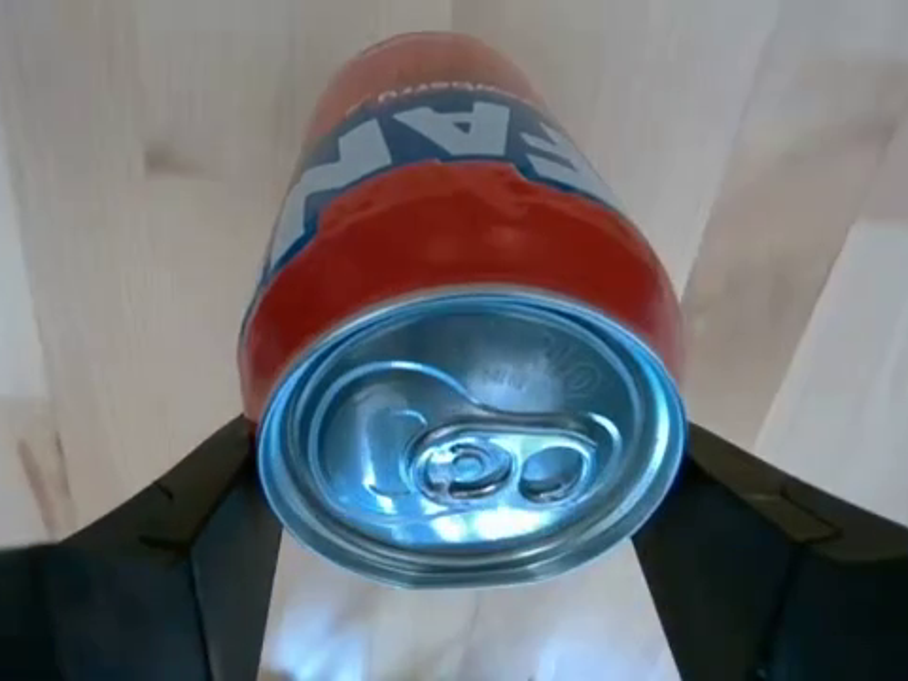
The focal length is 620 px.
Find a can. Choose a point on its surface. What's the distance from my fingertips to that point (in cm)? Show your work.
Where the fingertips would meet: at (449, 444), depth ≈ 10.9 cm
Can: at (460, 333), depth ≈ 7.1 cm
Forward = object depth - fingertip depth = 7.1 - 10.9 = -3.8 cm
Right of the fingertips ≈ -0.2 cm
Down from the fingertips ≈ -1.9 cm
Total distance = √(forward² + right² + down²) = √((-3.8)² + (-0.2)² + (-1.9)²) = 4.3 cm
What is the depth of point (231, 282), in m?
0.220
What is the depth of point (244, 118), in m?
0.195
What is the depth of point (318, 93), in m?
0.191
